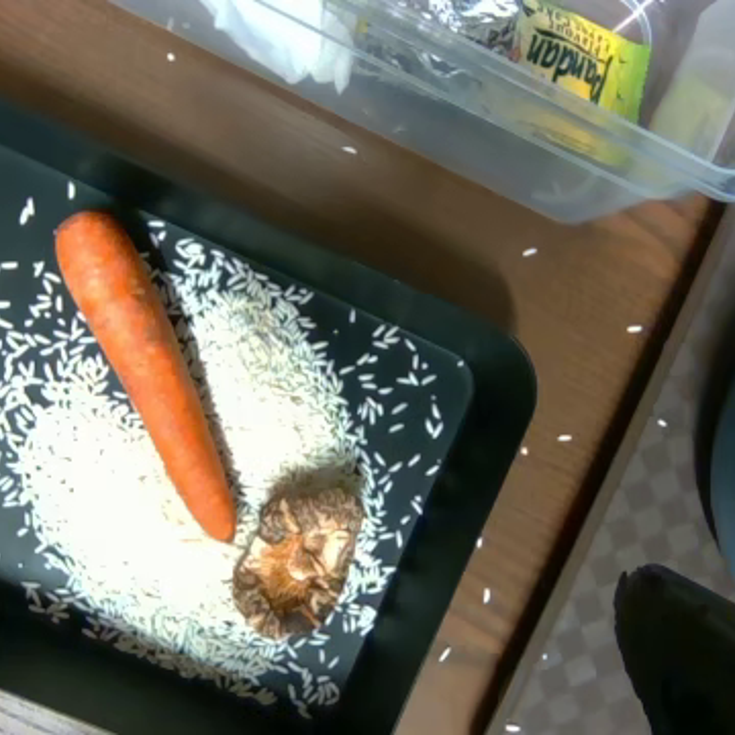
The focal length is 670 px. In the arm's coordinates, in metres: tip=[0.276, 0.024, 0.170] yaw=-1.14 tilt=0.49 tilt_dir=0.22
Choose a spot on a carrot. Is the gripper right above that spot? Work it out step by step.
Carrot: pixel (105, 274)
Spot straight below the gripper: (255, 459)
Gap right in the image ≈ -0.057 m
Gap up in the image ≈ 0.070 m
Image right, in the arm's axes = (cos(yaw), sin(yaw)) = (cos(-1.14), sin(-1.14)) = (0.418, -0.909)
Image up, in the arm's axes = (-sin(yaw), cos(yaw)) = (0.909, 0.418)
Move = gap right × image right + gap up × image up = -0.057 × (0.418, -0.909) + 0.070 × (0.909, 0.418) = (0.040, 0.081) m
Goal = tip + move = (0.276, 0.024) + (0.040, 0.081) = (0.316, 0.105) m
Distance to move = √(0.040² + 0.081²) = 0.090 m
Lined up (within 0.02 m)? 0.090 ≥ 0.02, so no
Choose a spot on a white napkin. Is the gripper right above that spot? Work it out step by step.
White napkin: pixel (276, 41)
Spot straight below the gripper: (255, 459)
Gap right in the image ≈ 0.004 m
Gap up in the image ≈ 0.154 m
Image right, in the arm's axes = (cos(yaw), sin(yaw)) = (cos(-1.14), sin(-1.14)) = (0.418, -0.909)
Image up, in the arm's axes = (-sin(yaw), cos(yaw)) = (0.909, 0.418)
Move = gap right × image right + gap up × image up = 0.004 × (0.418, -0.909) + 0.154 × (0.909, 0.418) = (0.142, 0.061) m
Goal = tip + move = (0.276, 0.024) + (0.142, 0.061) = (0.418, 0.085) m
Distance to move = √(0.142² + 0.061²) = 0.155 m
Lined up (within 0.02 m)? 0.155 ≥ 0.02, so no
